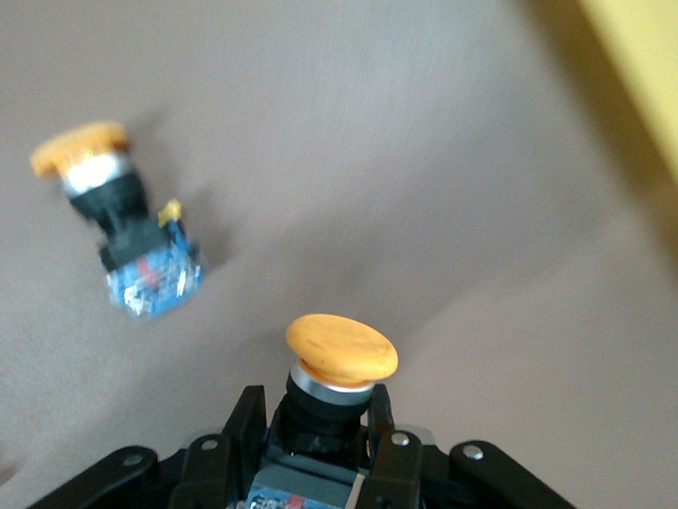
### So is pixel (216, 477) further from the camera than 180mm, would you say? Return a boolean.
false

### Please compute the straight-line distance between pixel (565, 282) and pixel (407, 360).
96mm

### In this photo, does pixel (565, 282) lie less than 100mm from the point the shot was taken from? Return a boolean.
false

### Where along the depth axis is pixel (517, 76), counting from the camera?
199mm

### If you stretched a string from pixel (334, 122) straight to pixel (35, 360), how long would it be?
187mm

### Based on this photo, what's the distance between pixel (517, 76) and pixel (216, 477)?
208mm

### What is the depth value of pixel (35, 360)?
200mm

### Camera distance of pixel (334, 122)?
195mm

